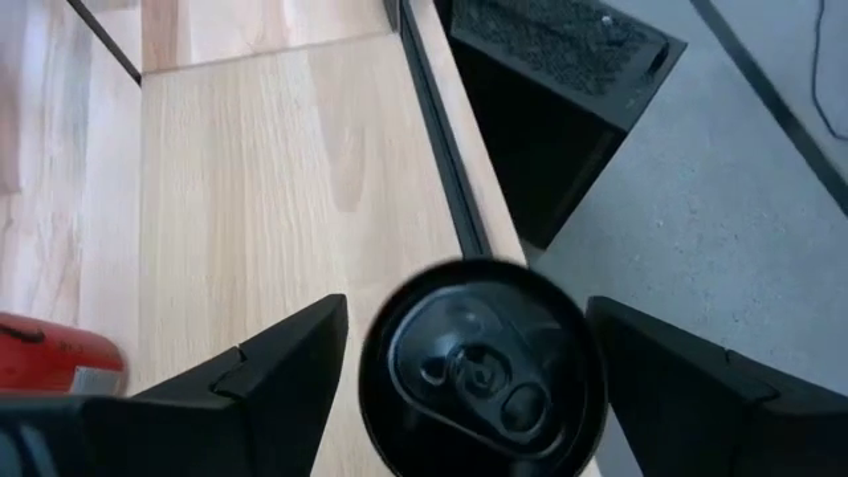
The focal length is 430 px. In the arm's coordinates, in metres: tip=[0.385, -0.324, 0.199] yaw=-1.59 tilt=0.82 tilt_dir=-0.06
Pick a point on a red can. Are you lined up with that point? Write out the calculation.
Red can: at (60, 358)
Going straight down, the gripper lands at: (470, 313)
Gap right in the image ≈ -0.199 m
Gap up in the image ≈ 0.010 m (measured in the arm's xy plane; from this camera angle, the point appears below the landing spot)
Image right, in the arm's axes = (cos(yaw), sin(yaw)) = (cos(-1.59), sin(-1.59)) = (-0.019, -1.000)
Image up, in the arm's axes = (-sin(yaw), cos(yaw)) = (1.000, -0.019)
Move = gap right × image right + gap up × image up = -0.199 × (-0.019, -1.000) + 0.010 × (1.000, -0.019) = (0.014, 0.199) m
Target = tip + move = (0.385, -0.324) + (0.014, 0.199) = (0.399, -0.125) m
Distance to move = √(0.014² + 0.199²) = 0.199 m
Lined up (within 0.02 m)? 0.199 ≥ 0.02, so no
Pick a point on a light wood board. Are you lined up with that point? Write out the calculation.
Light wood board: at (296, 213)
Going straight down, the gripper lands at: (470, 313)
Gap right in the image ≈ -0.090 m
Gap up in the image ≈ 0.104 m
Image right, in the arm's axes = (cos(yaw), sin(yaw)) = (cos(-1.59), sin(-1.59)) = (-0.019, -1.000)
Image up, in the arm's axes = (-sin(yaw), cos(yaw)) = (1.000, -0.019)
Move = gap right × image right + gap up × image up = -0.090 × (-0.019, -1.000) + 0.104 × (1.000, -0.019) = (0.106, 0.088) m
Target = tip + move = (0.385, -0.324) + (0.106, 0.088) = (0.491, -0.236) m
Distance to move = √(0.106² + 0.088²) = 0.138 m
Lined up (within 0.02 m)? 0.138 ≥ 0.02, so no
